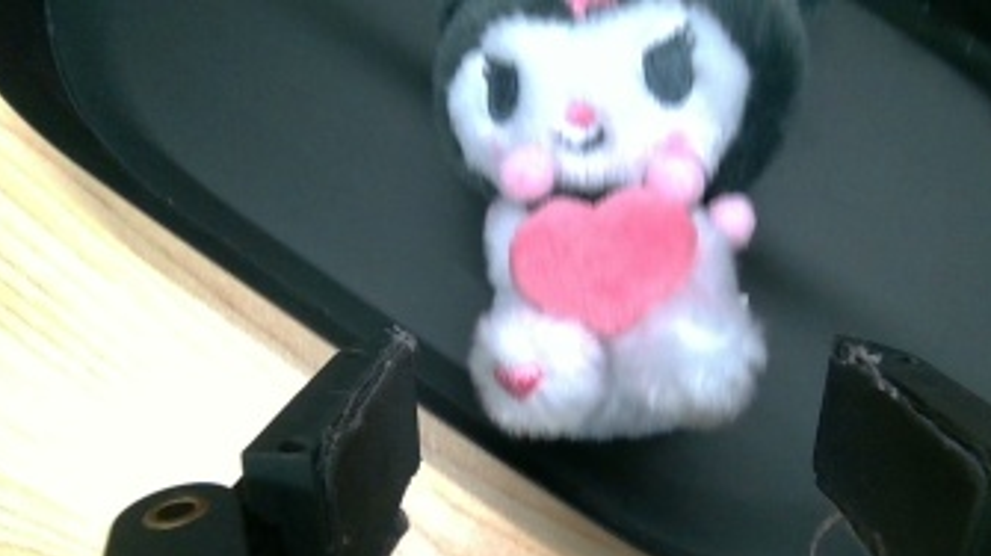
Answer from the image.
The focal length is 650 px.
Which sits in front relative to the camera, the black oval tray or the small plush toy?
(a) the small plush toy
(b) the black oval tray
-> (a) the small plush toy
the pink felt heart, width
(a) 11.5 cm
(b) 5.8 cm
(c) 22.7 cm
(d) 2.9 cm
-> (d) 2.9 cm
Length of the straight line joining the pink felt heart near <601, 258> and the small plush toy near <613, 99>?
(a) 4.7 cm
(b) 2.9 cm
-> (b) 2.9 cm
